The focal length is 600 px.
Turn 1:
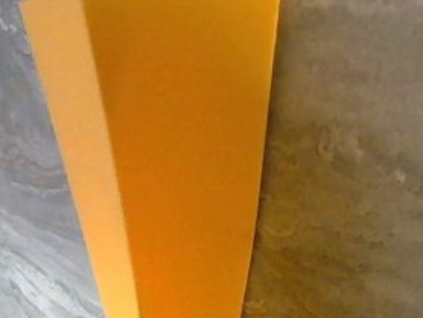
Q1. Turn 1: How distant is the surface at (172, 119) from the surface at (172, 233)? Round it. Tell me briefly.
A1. Somewhere around 2 cm.

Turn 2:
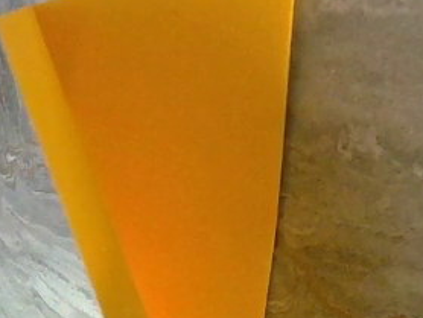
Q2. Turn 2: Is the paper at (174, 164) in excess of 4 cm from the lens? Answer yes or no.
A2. yes

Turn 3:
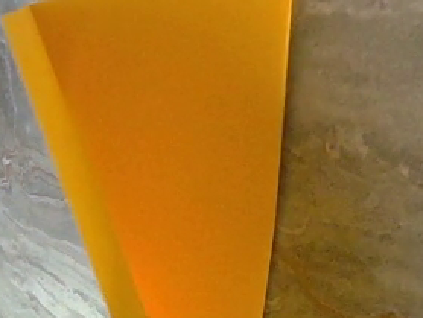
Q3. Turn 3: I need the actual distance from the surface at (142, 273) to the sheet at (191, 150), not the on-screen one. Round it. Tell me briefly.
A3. Somewhere around 3 cm.

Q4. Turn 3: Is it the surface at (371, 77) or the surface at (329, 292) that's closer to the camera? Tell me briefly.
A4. The surface at (371, 77).

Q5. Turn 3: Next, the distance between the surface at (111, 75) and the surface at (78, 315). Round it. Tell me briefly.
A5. That's roughly 15 cm.

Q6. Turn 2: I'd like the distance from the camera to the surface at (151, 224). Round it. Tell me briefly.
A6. The surface at (151, 224) sits about 10 cm away.

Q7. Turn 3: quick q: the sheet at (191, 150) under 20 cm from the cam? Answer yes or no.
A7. yes

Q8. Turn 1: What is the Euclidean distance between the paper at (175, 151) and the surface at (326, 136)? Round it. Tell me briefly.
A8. About 2 cm apart.

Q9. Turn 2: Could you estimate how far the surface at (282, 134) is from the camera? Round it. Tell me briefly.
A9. 9 cm or so.

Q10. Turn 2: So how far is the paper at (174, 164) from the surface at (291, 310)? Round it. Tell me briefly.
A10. Roughly 4 cm.

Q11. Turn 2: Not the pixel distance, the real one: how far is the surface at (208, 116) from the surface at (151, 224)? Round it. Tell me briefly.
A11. Roughly 2 cm.

